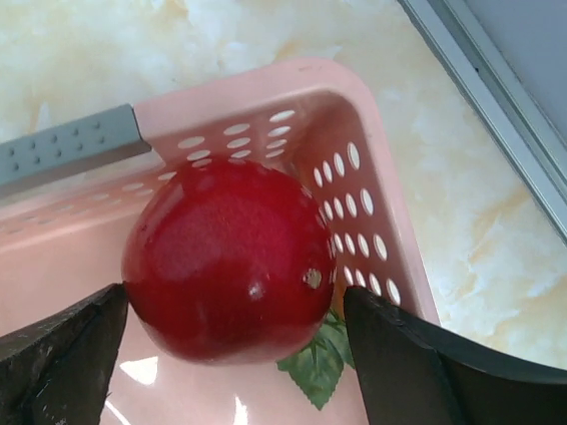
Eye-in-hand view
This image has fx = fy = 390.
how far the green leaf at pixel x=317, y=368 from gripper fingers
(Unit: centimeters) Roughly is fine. 7 cm.
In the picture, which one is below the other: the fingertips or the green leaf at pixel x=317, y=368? The green leaf at pixel x=317, y=368.
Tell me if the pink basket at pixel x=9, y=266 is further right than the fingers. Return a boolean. False
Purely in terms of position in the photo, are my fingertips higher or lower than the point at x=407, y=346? Higher.
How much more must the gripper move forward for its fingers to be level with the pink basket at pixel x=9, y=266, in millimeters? 35 mm.
